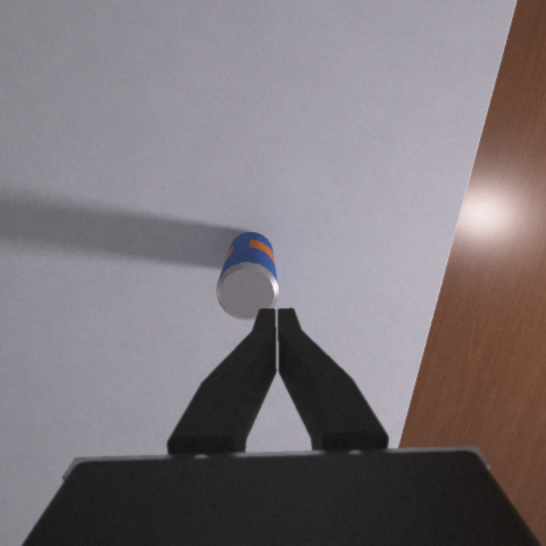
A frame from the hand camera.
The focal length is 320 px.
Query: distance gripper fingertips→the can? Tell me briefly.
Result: My estimate: 12.1 cm.
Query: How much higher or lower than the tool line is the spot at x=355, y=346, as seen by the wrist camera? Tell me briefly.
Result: Moving 16.8 cm down aligns it.
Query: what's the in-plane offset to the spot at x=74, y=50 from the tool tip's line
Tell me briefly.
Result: Translate 19.7 cm left and 17.9 cm up.
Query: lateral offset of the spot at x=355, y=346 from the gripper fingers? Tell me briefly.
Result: Should be 11.0 cm right.
